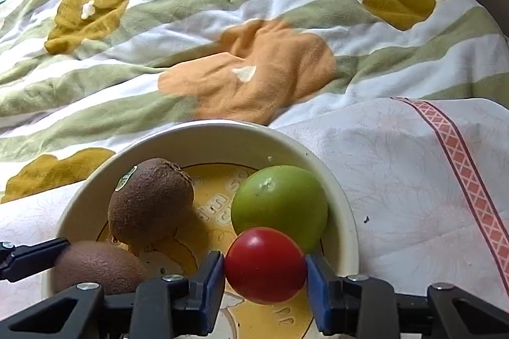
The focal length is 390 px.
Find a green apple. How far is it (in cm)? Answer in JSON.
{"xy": [281, 197], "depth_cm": 20.3}
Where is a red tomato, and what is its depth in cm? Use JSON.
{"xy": [263, 263], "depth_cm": 13.3}
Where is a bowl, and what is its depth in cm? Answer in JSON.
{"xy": [219, 152], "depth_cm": 27.7}
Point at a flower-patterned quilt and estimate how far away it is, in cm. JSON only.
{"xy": [298, 11], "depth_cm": 64.6}
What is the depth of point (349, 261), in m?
0.196
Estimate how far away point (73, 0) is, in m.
0.830
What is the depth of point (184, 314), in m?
0.093
